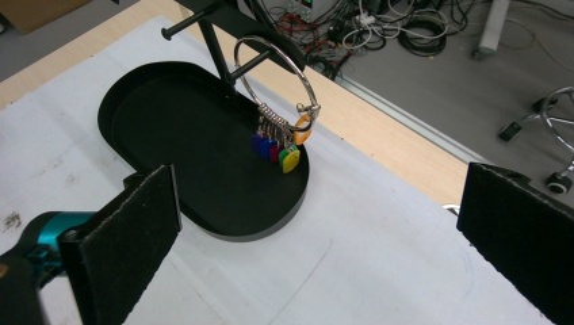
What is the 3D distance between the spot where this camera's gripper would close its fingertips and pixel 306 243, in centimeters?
22.0

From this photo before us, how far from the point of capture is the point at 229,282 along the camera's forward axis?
0.30 meters

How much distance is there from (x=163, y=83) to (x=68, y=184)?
0.594ft

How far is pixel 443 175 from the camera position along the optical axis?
14.58 inches

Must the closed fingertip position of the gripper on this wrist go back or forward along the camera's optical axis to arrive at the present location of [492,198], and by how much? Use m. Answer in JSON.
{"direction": "back", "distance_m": 0.031}

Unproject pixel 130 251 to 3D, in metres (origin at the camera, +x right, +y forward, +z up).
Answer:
(-0.036, 0.067, -0.020)

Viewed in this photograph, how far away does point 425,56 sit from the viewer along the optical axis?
4.403 feet

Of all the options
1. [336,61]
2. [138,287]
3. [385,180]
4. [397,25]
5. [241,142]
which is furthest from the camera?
[397,25]

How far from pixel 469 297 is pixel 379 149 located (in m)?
0.19

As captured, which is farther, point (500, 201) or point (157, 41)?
point (157, 41)

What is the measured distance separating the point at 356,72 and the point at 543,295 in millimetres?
1338

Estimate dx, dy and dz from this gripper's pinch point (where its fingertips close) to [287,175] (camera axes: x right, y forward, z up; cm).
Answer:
(-0.8, 23.7, -0.9)

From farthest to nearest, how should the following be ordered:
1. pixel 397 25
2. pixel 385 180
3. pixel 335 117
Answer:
pixel 397 25 → pixel 335 117 → pixel 385 180

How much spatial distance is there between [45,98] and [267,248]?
395 mm

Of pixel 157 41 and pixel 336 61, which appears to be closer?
pixel 157 41

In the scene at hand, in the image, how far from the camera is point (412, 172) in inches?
14.69

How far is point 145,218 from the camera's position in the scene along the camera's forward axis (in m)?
0.07

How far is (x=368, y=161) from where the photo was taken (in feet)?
1.18

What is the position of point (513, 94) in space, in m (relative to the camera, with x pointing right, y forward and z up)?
(0.956, 1.229, 0.286)

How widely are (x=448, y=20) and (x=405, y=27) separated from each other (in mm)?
237

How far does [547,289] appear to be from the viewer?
0.218ft

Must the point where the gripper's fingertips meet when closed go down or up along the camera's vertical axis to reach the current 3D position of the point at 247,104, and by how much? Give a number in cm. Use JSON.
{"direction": "up", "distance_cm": 8.1}

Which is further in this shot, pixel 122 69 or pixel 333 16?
pixel 333 16

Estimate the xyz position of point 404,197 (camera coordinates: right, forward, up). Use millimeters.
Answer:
(135, 338, -40)

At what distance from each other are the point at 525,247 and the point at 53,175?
1.501ft

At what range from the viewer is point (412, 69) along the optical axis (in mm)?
1308

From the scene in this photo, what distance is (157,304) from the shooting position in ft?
0.96
